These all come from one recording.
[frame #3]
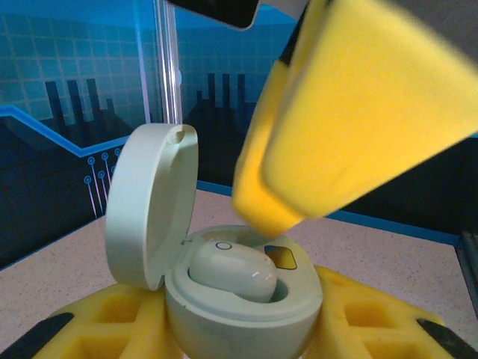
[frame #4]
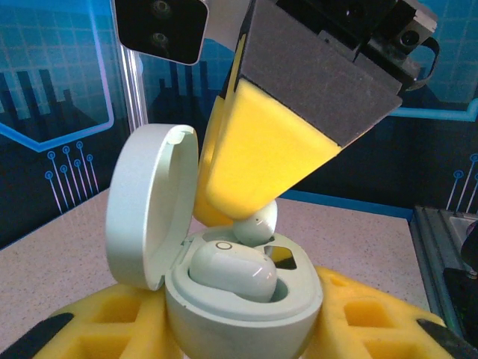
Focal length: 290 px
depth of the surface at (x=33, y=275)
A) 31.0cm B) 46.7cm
B)
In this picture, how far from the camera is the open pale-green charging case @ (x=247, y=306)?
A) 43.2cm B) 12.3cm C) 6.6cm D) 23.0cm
C)
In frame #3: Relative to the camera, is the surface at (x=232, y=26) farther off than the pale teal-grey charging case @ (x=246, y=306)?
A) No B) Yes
B)
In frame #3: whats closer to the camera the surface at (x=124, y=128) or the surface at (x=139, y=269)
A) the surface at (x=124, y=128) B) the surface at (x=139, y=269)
B)
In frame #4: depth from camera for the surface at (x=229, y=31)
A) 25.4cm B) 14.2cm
B)
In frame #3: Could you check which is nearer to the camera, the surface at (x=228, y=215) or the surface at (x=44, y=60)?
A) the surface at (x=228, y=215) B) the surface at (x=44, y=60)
B)
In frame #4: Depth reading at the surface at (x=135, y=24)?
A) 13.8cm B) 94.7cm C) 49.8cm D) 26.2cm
A)
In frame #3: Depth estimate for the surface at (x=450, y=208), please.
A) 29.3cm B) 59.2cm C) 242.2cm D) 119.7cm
B)
